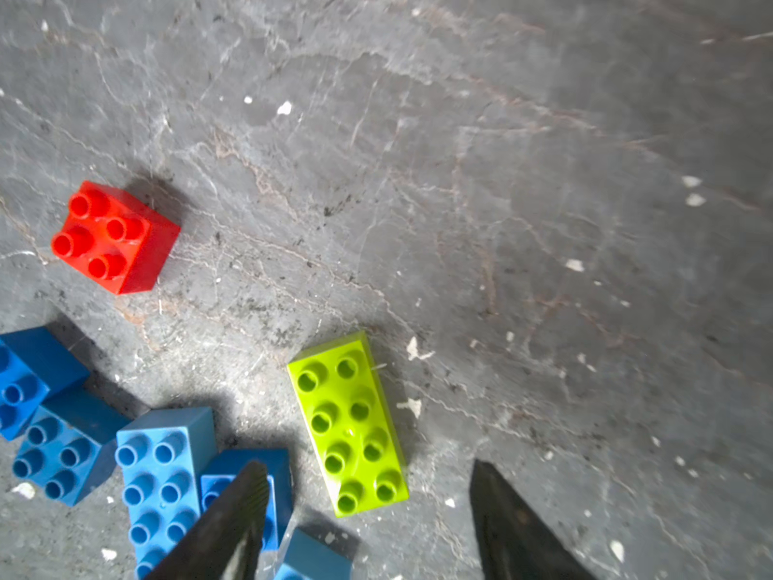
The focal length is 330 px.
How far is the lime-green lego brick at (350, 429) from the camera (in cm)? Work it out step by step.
True size: about 6.5 cm
Edges: (324, 344), (374, 508)
Apparent size = sqrt((374 - 324)^2 + (508 - 344)^2) = 171 px
Distance from the camera = focal length * true size / apparent size = 330 * 6.5 / 171 = 12.5 cm
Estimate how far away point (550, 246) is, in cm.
13.7
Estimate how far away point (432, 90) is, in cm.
13.4
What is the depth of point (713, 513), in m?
0.143
